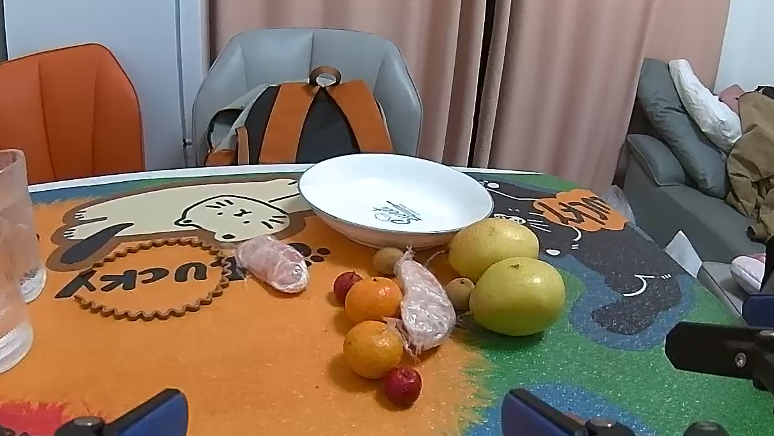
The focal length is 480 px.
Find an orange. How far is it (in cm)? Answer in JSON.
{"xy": [371, 345], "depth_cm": 31.3}
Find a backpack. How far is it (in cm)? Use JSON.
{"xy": [314, 120], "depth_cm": 88.8}
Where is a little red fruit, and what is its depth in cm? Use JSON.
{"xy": [403, 385], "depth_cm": 30.1}
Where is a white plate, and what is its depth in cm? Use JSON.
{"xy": [375, 198], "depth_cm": 55.9}
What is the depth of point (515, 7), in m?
1.519
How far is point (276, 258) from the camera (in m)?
0.410
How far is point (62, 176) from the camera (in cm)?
100.0
